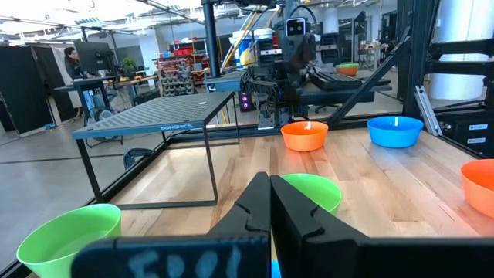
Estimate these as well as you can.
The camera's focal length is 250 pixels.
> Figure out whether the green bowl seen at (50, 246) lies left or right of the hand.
Left.
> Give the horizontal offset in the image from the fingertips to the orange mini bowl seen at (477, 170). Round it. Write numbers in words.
Right thirty-one centimetres.
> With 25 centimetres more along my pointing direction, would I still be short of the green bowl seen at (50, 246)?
No.
